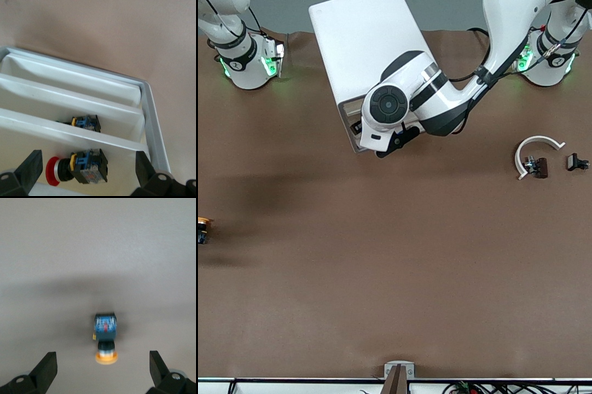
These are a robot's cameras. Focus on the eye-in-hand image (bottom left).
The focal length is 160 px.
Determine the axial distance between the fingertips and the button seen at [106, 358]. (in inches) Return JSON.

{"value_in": 3.5}

